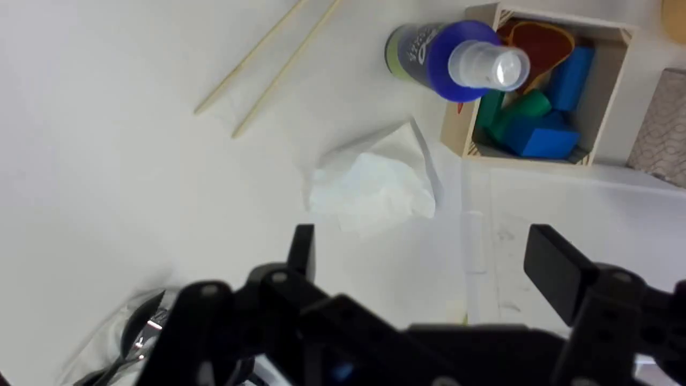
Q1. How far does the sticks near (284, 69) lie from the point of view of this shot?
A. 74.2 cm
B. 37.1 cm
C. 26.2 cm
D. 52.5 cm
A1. B

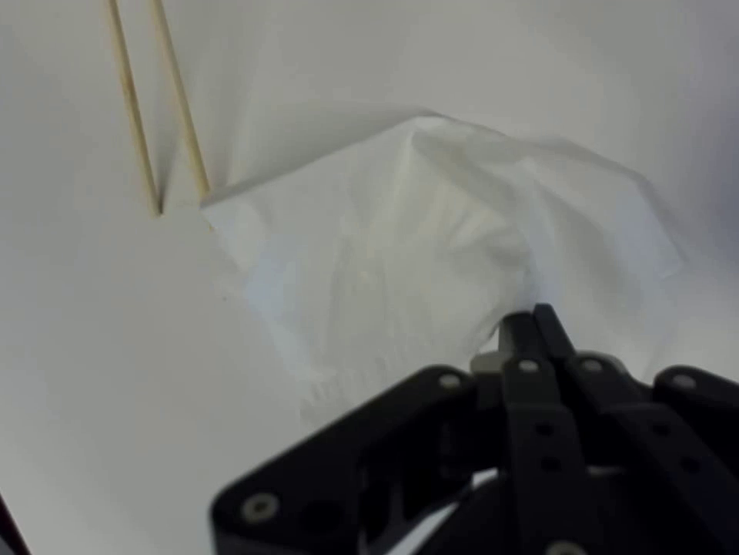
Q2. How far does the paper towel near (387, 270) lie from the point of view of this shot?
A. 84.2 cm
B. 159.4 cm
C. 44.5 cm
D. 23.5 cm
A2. D

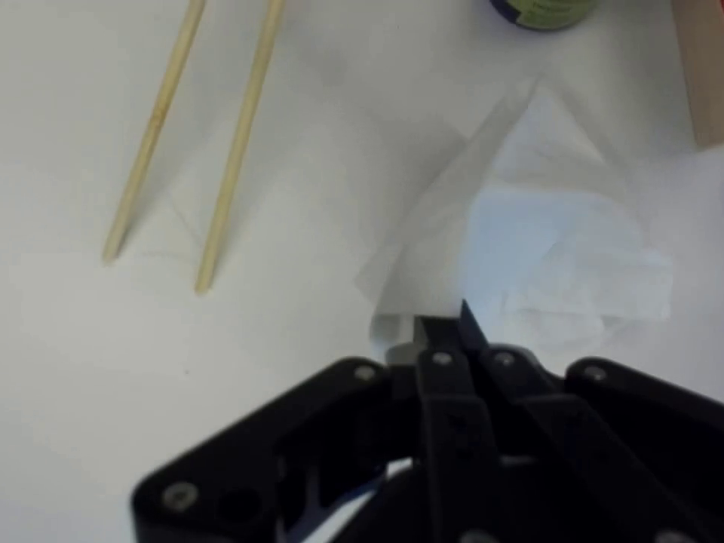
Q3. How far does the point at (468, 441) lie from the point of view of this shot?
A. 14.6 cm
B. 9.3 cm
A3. B

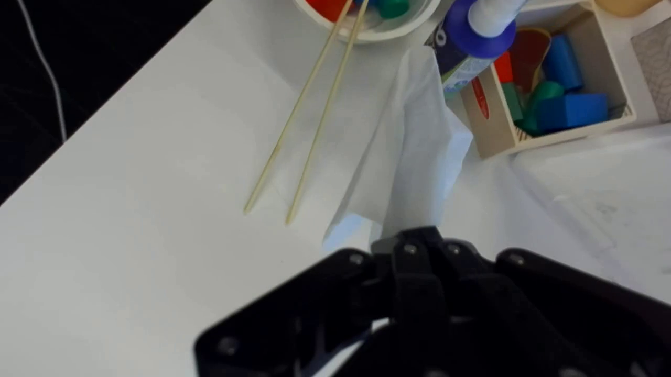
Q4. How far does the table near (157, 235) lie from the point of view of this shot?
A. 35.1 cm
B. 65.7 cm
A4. A

